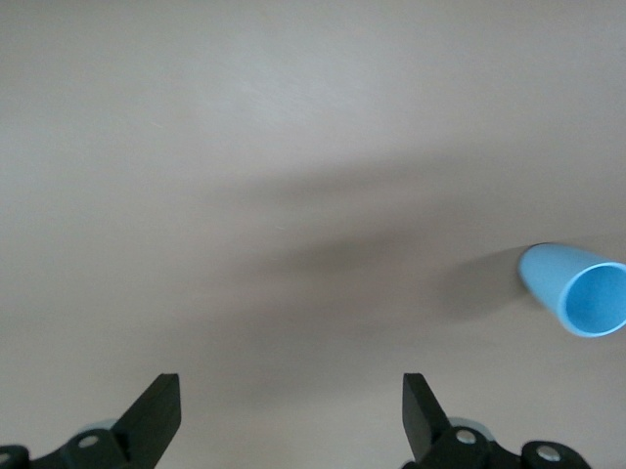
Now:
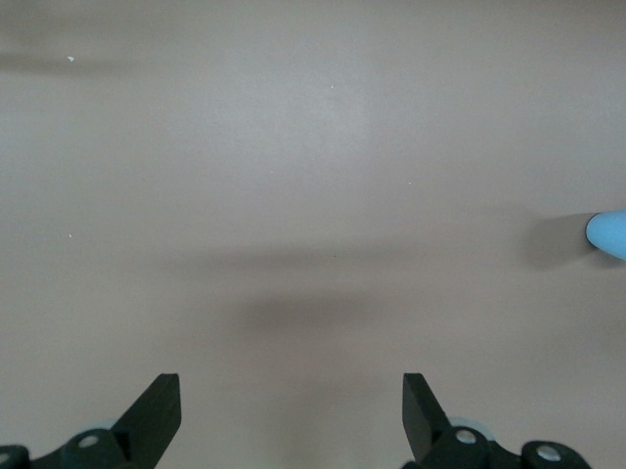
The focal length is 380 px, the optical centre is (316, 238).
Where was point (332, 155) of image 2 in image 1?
[182, 215]
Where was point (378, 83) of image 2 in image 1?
[217, 121]
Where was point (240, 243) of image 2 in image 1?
[103, 324]
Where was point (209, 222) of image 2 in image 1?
[63, 306]
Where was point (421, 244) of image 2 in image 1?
[311, 301]
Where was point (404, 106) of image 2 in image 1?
[257, 144]
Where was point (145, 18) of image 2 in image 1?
out of view
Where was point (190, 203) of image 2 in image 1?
[36, 289]
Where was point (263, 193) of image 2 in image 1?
[114, 268]
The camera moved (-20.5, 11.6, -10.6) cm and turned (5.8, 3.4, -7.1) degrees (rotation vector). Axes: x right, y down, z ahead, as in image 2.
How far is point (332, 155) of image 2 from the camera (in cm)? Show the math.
In image 1: (182, 215)
Lens distortion: small
Without the rotation = (182, 215) rotated by (-5.8, -3.4, 7.1) degrees = (158, 235)
Disparity in x = 158 − 332 = -174 px
Pixels from centre = 158 − 316 = -158 px
Depth = (focal length × move right − pixels from centre × move ahead) ÷ disparity = (380 × (-20.5) − (-158) × (-10.6)) ÷ (-174) = (-7790 − 1674.8) ÷ (-174) = -9464.8 ÷ (-174) = 54.4 cm
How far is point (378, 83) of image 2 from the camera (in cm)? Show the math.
In image 1: (217, 121)
Lens distortion: small
Without the rotation = (217, 121) rotated by (-5.8, -3.4, 7.1) degrees = (208, 148)
Disparity in x = 208 − 378 = -170 px
Pixels from centre = 208 − 316 = -108 px
Depth = (focal length × move right − pixels from centre × move ahead) ÷ disparity = (380 × (-20.5) − (-108) × (-10.6)) ÷ (-170) = (-7790 − 1144.8) ÷ (-170) = -8934.8 ÷ (-170) = 52.6 cm
